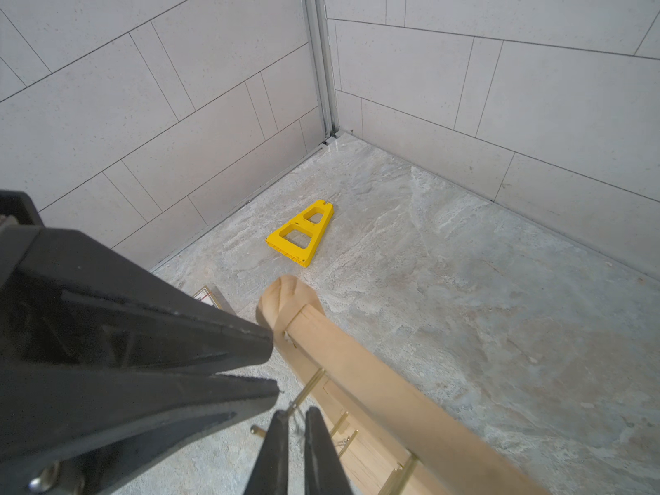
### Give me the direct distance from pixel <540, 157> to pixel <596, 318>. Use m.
0.202 meters.

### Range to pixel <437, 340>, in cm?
37.5 centimeters.

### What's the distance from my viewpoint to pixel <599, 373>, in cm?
33.3 centimeters.

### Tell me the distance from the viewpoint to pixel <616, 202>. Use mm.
390 millimeters.

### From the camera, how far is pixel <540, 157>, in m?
0.425 meters.

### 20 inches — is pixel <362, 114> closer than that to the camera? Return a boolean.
False

